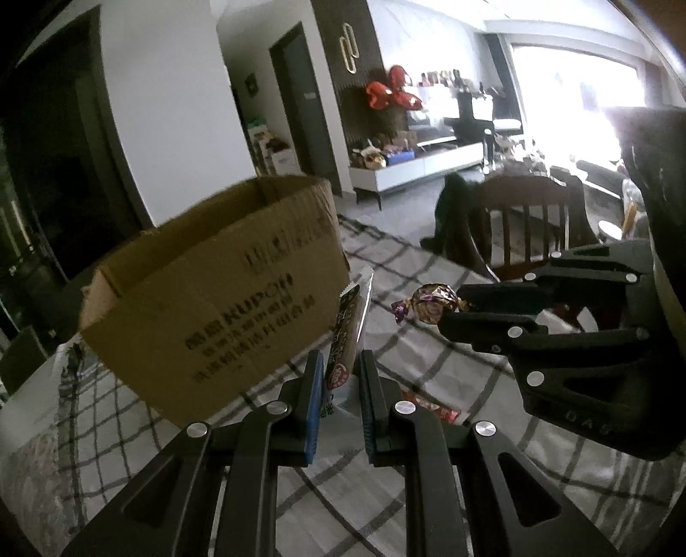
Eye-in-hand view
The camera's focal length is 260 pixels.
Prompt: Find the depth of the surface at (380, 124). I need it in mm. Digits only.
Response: 2254

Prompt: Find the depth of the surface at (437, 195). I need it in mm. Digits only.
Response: 2384

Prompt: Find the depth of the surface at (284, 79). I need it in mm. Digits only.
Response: 2409

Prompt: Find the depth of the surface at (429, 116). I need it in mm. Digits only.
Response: 2476

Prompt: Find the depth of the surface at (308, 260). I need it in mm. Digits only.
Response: 221

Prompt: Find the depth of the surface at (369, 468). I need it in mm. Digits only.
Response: 162

